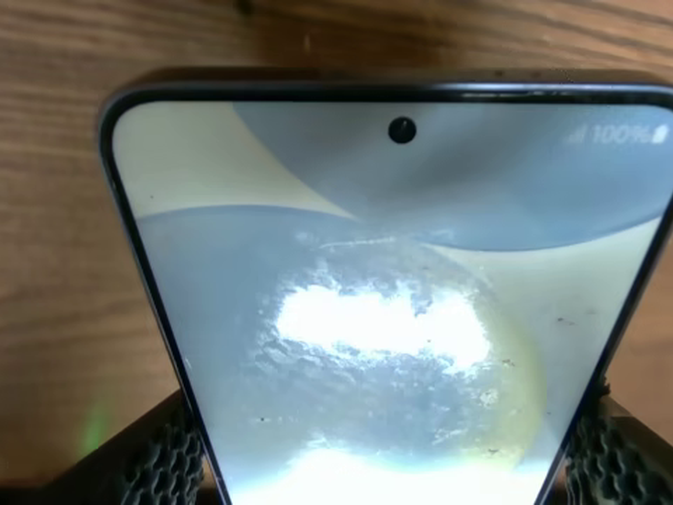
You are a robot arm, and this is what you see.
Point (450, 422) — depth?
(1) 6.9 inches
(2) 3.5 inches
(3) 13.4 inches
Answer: 2
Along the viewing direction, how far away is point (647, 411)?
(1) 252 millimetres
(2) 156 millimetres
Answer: 1
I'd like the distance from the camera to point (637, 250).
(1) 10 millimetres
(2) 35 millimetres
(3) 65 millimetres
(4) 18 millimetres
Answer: 3
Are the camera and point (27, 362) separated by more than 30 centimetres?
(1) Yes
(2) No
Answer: 2
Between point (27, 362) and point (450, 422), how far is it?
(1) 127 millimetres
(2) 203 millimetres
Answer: 2
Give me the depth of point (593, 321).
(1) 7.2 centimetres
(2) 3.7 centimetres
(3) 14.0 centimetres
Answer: 1
